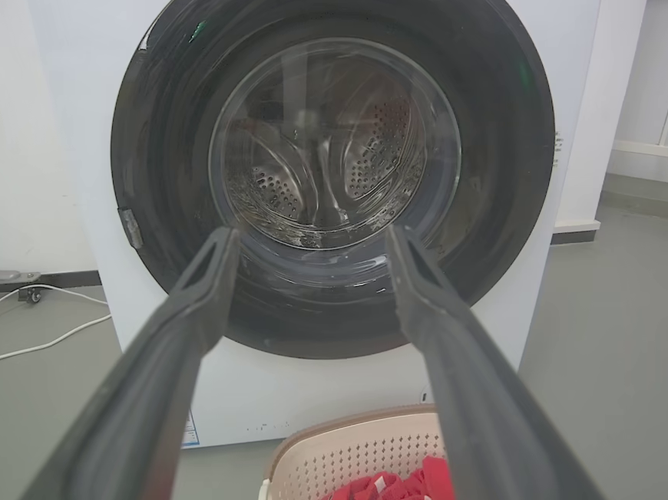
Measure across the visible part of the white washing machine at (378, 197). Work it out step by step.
Real size ≈ 59.8 cm
Edges: (81, 197), (558, 197)
Apparent size = 558 − 81 = 477 px
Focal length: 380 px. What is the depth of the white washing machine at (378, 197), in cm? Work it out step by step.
Distance = focal length × real size / apparent size = 380 × 59.8 / 477 = 47.6 cm
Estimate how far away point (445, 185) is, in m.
0.487
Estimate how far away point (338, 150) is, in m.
0.491
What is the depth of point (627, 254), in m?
1.174
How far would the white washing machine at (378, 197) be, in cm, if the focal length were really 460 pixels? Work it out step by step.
Distance = focal length × real size / apparent size = 460 × 59.8 / 477 = 57.7 cm
